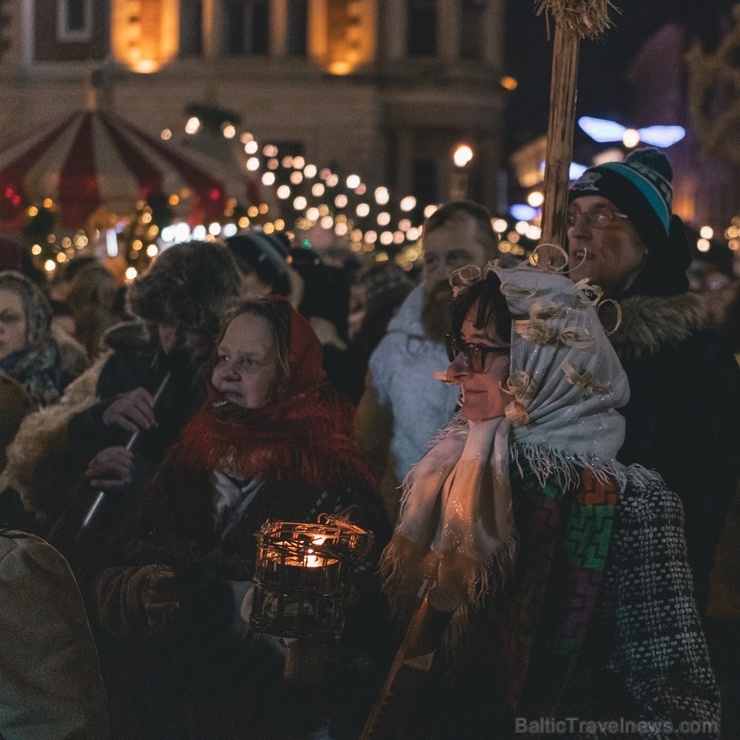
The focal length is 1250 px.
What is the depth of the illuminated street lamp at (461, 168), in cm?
744.9
